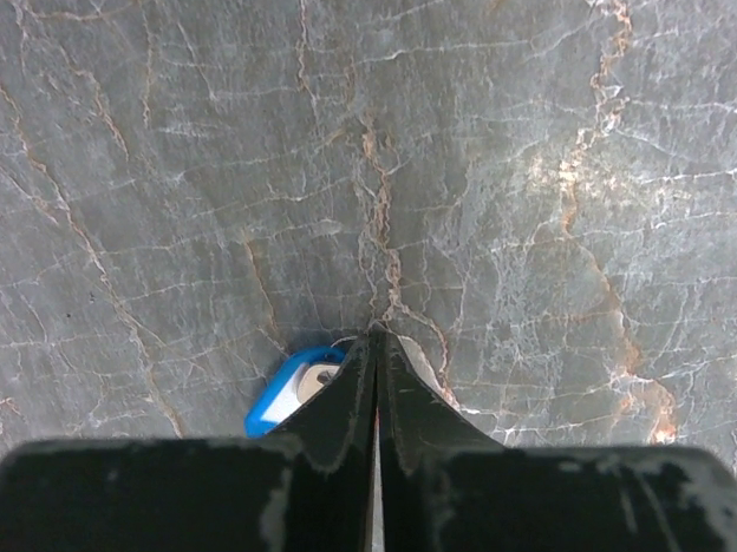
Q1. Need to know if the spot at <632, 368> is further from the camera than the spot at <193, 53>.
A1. Yes

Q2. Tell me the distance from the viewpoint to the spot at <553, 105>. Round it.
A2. Roughly 11 cm

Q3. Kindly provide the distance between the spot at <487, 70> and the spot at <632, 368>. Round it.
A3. Roughly 9 cm

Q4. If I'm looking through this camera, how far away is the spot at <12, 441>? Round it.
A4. Roughly 20 cm

